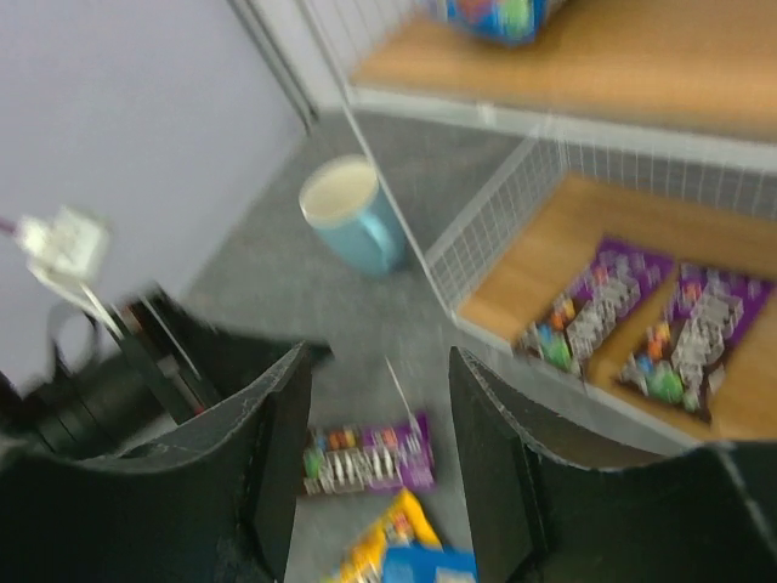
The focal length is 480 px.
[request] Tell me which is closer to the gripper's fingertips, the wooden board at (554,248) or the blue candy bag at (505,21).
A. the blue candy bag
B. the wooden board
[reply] A
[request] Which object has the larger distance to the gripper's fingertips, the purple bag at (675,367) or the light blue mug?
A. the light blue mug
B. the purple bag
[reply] A
